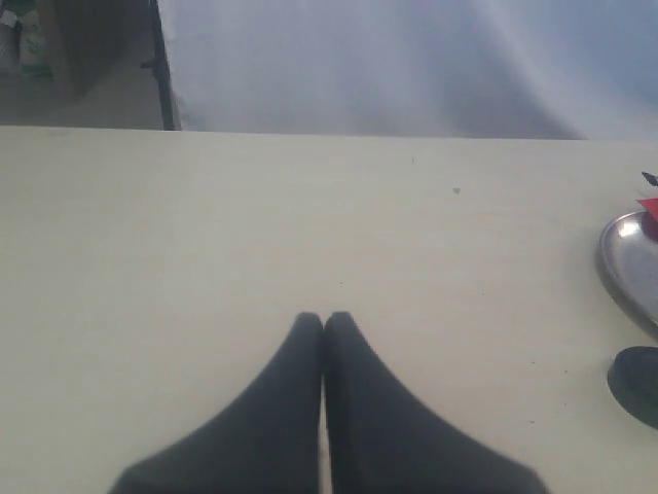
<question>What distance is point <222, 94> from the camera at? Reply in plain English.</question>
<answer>Point <222, 94> sits about 40.0 in away.</answer>
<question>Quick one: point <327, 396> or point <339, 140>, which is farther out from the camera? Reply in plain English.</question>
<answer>That's point <339, 140>.</answer>
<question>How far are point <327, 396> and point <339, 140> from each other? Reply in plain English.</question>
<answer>Approximately 23.0 in.</answer>
